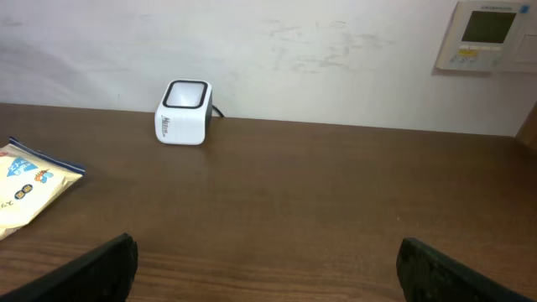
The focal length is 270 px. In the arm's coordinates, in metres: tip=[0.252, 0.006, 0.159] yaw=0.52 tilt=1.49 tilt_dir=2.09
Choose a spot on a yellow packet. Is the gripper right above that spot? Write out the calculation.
Yellow packet: pixel (38, 176)
Going straight down, the gripper lands: below the image
Error right in the image ≈ -0.280 m
Error up in the image ≈ 0.211 m
Image right, in the arm's axes = (cos(yaw), sin(yaw)) = (cos(0.52), sin(0.52)) = (0.868, 0.497)
Image up, in the arm's axes = (-sin(yaw), cos(yaw)) = (-0.497, 0.868)
Move = error right × image right + error up × image up = -0.280 × (0.868, 0.497) + 0.211 × (-0.497, 0.868) = (-0.348, 0.044) m
New position = tip + move = (0.252, 0.006) + (-0.348, 0.044) = (-0.096, 0.050) m
Distance to move = √((-0.348)² + 0.044²) = 0.351 m
Lined up (within 0.02 m)? 0.351 ≥ 0.02, so no
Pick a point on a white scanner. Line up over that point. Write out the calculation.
White scanner: pixel (185, 107)
Going straight down, the gripper lands: below the image
Error right in the image ≈ -0.142 m
Error up in the image ≈ 0.398 m
Image right, in the arm's axes = (cos(yaw), sin(yaw)) = (cos(0.52), sin(0.52)) = (0.868, 0.497)
Image up, in the arm's axes = (-sin(yaw), cos(yaw)) = (-0.497, 0.868)
Move = error right × image right + error up × image up = -0.142 × (0.868, 0.497) + 0.398 × (-0.497, 0.868) = (-0.321, 0.275) m
New position = tip + move = (0.252, 0.006) + (-0.321, 0.275) = (-0.069, 0.281) m
Distance to move = √((-0.321)² + 0.275²) = 0.423 m
Lined up before moving (within 0.02 m)? 0.423 ≥ 0.02, so no
